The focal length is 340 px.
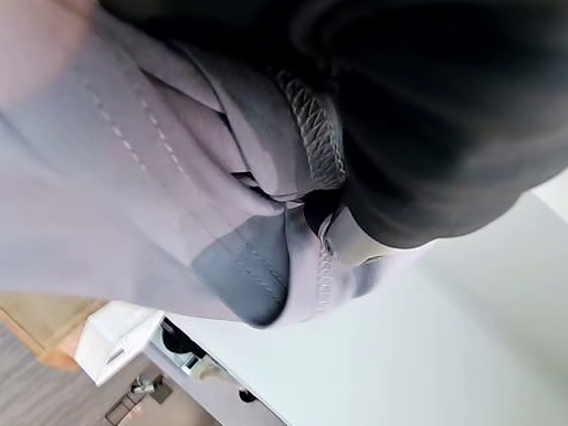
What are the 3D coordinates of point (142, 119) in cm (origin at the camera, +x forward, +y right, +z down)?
(8.3, -3.1, -2.0)

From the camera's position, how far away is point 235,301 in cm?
10.1

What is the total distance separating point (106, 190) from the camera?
0.274 feet

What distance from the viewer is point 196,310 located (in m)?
0.105

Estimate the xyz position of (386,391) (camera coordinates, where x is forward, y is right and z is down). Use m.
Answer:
(1.080, 0.339, 0.594)

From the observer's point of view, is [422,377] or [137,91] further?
[422,377]

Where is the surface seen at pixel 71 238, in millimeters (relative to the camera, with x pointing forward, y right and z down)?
(87, -50, 7)

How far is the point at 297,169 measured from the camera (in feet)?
0.299

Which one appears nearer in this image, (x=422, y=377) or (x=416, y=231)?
(x=416, y=231)

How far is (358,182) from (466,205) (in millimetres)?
24

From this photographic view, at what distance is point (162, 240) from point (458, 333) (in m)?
1.363

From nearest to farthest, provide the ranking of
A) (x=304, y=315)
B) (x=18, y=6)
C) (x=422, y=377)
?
(x=18, y=6) → (x=304, y=315) → (x=422, y=377)

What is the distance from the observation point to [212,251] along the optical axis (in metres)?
0.094

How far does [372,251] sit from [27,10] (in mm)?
93

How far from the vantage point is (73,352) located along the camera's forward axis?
111.0 centimetres

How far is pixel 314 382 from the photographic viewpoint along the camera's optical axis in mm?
1071

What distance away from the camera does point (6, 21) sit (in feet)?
0.240

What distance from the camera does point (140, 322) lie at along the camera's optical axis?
107.1cm

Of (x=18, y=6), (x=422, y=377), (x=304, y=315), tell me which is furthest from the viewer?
(x=422, y=377)

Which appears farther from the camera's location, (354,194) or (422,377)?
(422,377)

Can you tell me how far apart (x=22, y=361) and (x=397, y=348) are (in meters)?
1.733

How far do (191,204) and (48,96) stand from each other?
0.114ft

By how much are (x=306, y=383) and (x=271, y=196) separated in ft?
3.688
